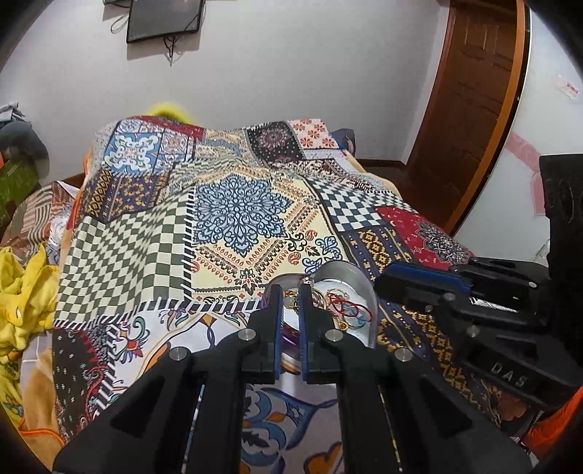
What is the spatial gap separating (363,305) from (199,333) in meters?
0.137

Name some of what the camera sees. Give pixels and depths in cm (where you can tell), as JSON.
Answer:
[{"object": "purple heart-shaped tin", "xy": [359, 282], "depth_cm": 19.8}, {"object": "wooden door", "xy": [473, 95]}, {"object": "patchwork bedspread", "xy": [233, 215], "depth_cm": 25.8}]

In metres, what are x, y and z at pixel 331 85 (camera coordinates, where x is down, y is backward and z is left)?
(-0.991, -1.239, -0.259)

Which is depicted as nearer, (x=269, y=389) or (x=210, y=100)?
(x=269, y=389)

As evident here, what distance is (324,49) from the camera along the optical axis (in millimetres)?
1026

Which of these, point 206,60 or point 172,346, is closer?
point 172,346

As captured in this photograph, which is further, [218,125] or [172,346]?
[218,125]

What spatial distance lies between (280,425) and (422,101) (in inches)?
89.84

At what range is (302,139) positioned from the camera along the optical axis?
63.8cm

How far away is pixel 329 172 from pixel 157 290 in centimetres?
49.8

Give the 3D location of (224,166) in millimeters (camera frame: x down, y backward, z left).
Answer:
(-119, -366, 118)

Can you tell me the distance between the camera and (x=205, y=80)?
0.952 m

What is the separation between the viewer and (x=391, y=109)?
152.8 centimetres

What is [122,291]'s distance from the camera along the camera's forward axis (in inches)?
7.05

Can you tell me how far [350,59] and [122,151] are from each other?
4.795 ft

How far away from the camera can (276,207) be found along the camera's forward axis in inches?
11.10

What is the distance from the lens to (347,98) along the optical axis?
134.7 cm

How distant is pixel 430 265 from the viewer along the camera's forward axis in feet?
0.825
